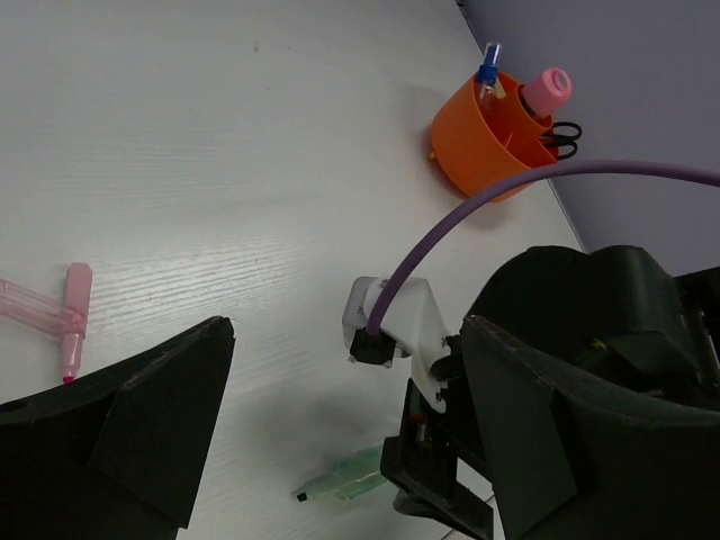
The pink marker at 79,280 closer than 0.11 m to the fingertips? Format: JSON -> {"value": false}
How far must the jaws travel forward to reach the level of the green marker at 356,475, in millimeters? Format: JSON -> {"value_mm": 13}
